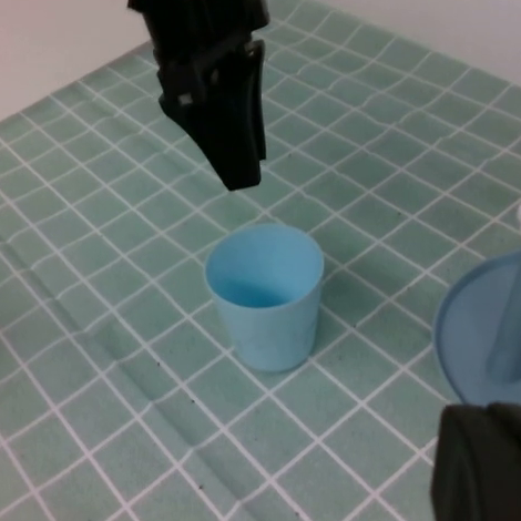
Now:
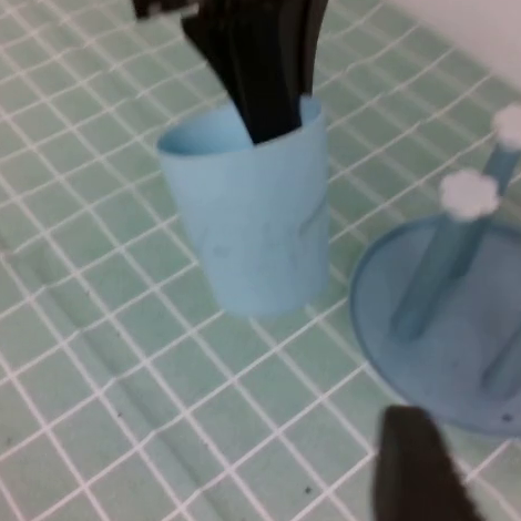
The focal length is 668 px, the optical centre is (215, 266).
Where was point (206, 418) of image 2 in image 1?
[294, 484]
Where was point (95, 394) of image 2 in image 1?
[174, 467]
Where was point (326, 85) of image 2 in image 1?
[383, 137]
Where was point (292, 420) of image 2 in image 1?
[389, 480]
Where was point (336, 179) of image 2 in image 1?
[402, 226]
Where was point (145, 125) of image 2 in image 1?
[204, 197]
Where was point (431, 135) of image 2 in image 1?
[500, 171]
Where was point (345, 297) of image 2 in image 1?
[430, 344]
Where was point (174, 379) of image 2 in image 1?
[255, 445]
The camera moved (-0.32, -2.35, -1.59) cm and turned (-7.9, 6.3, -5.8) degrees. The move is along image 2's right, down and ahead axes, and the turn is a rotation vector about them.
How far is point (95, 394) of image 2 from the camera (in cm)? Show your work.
In image 1: (174, 467)
Lens distortion: small
Without the rotation = (174, 467) rotated by (7.9, -6.3, 5.8) degrees = (87, 363)
Parallax in y = 363 - 394 = -31 px
Pixels from centre = 363 - 266 = 97 px
Depth = (focal length * move down - pixels from centre * move ahead) / parallax = (668 * (-2.35) - 97 * (-1.59)) / (-31) = (-1569.8 - (-154.23)) / (-31) = -1415.57 / (-31) = 45.7 cm
